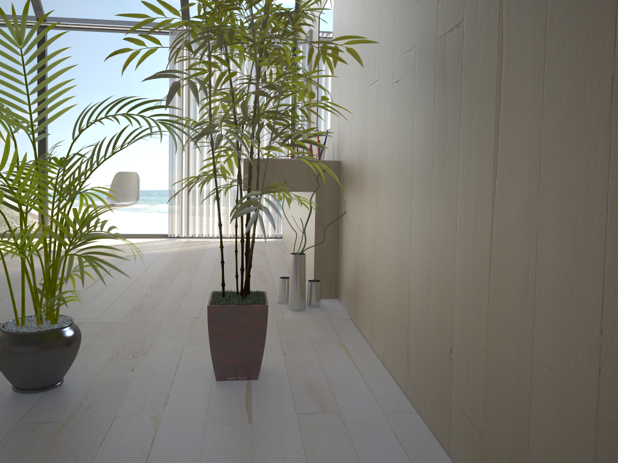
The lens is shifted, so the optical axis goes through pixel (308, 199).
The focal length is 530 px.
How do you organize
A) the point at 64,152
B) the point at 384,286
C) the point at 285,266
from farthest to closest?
the point at 64,152 → the point at 285,266 → the point at 384,286

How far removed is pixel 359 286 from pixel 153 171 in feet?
45.2

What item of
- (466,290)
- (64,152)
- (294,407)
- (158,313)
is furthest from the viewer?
(64,152)

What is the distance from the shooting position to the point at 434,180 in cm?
150

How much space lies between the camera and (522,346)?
1015mm

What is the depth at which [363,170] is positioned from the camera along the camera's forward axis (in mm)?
2390

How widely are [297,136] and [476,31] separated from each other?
75 centimetres

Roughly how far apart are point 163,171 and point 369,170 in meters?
13.8

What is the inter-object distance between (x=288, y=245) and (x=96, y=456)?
3.31 m

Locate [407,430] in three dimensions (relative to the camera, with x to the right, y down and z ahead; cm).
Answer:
(27, 64, 148)

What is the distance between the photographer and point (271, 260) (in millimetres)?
4216

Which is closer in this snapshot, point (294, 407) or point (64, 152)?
point (294, 407)

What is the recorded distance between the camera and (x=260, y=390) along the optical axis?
1.73 meters

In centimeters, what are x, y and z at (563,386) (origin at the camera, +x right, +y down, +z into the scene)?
(42, 31, 88)

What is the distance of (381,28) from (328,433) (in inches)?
58.4

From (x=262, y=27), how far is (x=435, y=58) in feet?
2.07

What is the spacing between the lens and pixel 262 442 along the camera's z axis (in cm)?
140

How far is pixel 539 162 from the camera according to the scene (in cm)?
97

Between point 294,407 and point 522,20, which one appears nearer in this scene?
point 522,20

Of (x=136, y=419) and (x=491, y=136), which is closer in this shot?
(x=491, y=136)

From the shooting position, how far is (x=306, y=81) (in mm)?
1713

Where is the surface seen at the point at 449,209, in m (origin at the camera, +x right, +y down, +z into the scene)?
(0.36, 0.03, 1.38)

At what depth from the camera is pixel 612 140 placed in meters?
0.78
